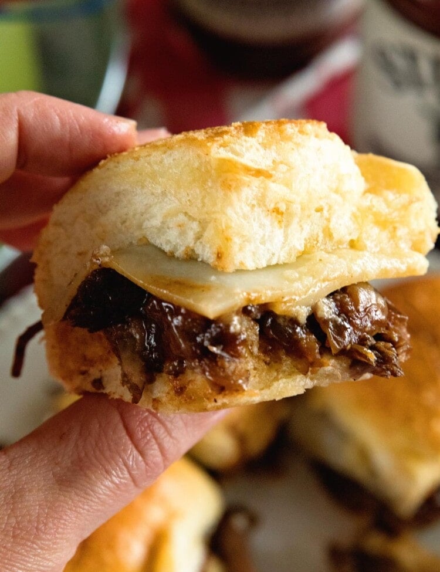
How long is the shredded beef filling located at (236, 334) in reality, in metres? 0.061
